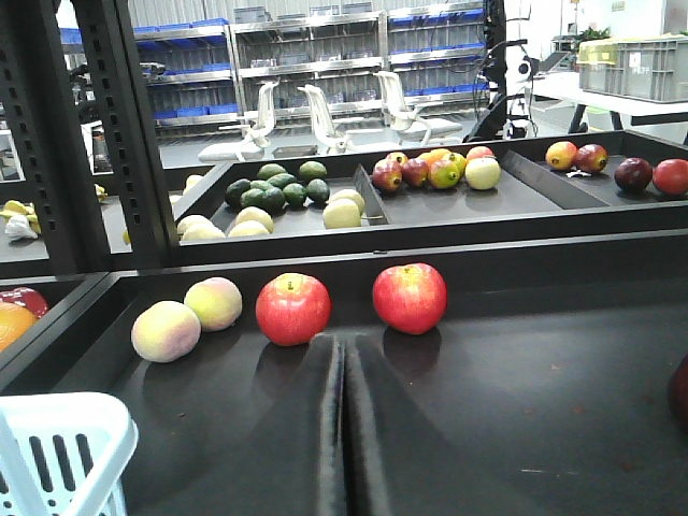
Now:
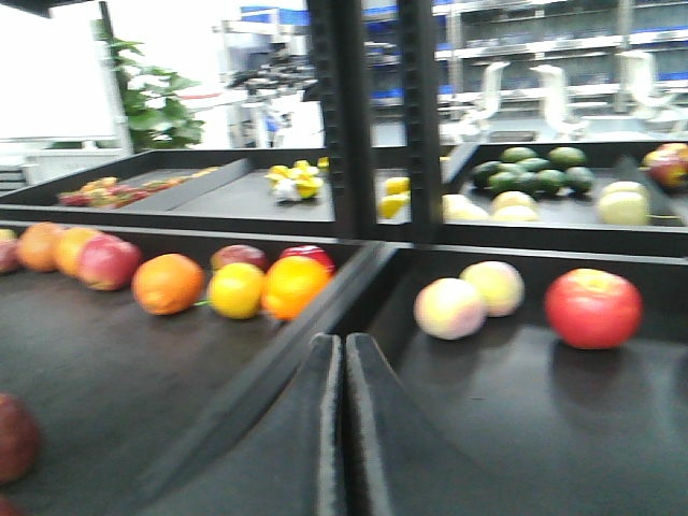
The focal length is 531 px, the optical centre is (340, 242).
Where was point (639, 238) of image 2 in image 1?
[344, 239]
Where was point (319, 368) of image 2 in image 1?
on the gripper
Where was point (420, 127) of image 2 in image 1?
[125, 154]
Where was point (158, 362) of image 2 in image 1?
out of view
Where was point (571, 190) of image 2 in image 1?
[311, 201]
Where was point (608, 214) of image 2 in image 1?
[328, 220]
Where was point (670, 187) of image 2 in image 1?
[390, 190]
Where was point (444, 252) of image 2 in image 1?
[168, 275]
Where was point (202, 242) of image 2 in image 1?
out of view
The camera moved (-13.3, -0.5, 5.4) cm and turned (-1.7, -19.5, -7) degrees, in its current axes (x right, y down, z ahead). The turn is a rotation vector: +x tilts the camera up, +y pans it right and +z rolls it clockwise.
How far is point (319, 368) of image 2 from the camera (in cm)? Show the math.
In image 1: it moves with the camera, so can't triangulate
Depth by eye ≈ 9.9 cm
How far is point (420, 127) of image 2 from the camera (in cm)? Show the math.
In image 1: (125, 154)
Lens distortion: small
With the camera's turn undone = (125, 154) rotated by (1.7, 19.5, 7) degrees = (328, 131)
Disparity in x = 328 - 420 = -92 px
Pixels from centre = 328 - 340 = -12 px
Depth = (focal length · move right - pixels from centre · move ahead) / disparity = (531 · (-13.3) - (-12) · 5.4) / (-92) = (-7062.3 - (-64.8)) / (-92) = -6997.5 / (-92) = 76.1 cm
